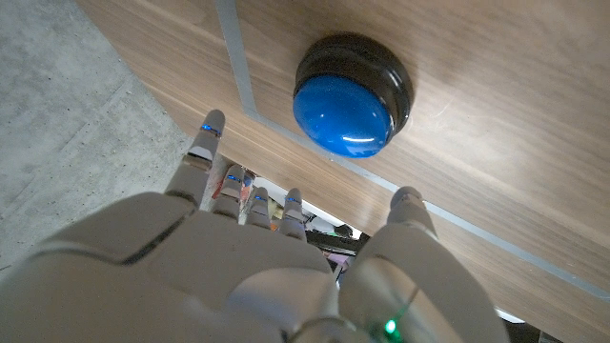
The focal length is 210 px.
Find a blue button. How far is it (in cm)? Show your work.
Position in the image: (341, 117)
Endpoints: (296, 94), (386, 138)
Size in pixels = √((386 - 296)² + (138 - 94)²) = 100 px
Real size ≈ 6.6 cm
Depth = focal length · real size / size in pixels = 210 · 6.6 / 100 = 13.9 cm
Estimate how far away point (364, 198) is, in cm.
32.1
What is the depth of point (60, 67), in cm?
26.5
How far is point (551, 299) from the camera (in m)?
0.302
